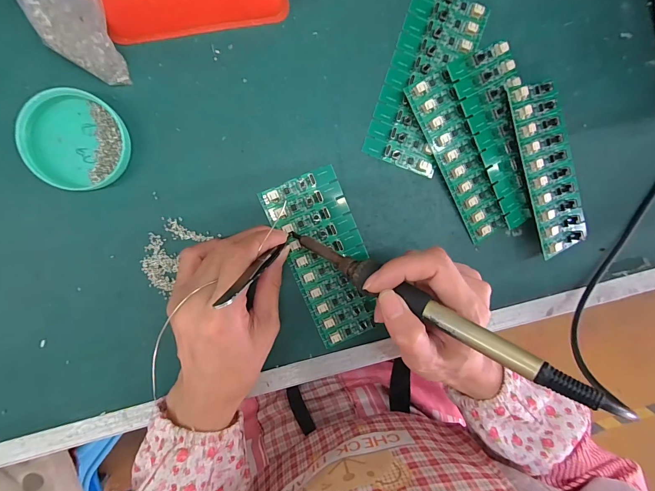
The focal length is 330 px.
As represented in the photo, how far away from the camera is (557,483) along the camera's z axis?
27.1cm

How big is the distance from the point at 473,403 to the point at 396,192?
0.590 ft

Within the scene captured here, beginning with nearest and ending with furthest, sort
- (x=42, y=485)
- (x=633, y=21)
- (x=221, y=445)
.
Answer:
(x=221, y=445), (x=633, y=21), (x=42, y=485)

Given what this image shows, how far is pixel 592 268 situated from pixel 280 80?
0.315 metres

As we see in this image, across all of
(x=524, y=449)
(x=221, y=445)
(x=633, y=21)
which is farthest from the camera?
(x=633, y=21)

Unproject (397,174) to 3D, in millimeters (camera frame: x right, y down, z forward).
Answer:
(58, -59, 275)

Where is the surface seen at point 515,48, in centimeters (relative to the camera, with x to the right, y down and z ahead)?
(15.5, -16.1, 27.6)

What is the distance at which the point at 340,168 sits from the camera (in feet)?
0.882

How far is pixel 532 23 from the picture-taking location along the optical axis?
0.910 ft

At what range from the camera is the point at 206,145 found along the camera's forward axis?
0.843 ft

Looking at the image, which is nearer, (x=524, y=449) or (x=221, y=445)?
(x=221, y=445)

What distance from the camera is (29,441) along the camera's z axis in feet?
0.843

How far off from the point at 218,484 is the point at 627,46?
1.577 ft

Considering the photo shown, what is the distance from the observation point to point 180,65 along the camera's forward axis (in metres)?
0.252

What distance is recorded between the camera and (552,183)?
0.276 m

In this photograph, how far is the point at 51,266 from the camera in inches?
9.90

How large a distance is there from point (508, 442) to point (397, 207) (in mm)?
207

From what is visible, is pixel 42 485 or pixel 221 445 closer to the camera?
pixel 221 445

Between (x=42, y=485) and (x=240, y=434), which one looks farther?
(x=42, y=485)

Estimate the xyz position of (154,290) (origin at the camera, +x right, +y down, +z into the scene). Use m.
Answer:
(-0.135, 0.035, 0.259)

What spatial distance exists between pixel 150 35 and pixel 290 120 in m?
0.109

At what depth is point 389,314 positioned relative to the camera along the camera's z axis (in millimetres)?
199

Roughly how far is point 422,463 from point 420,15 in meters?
0.350
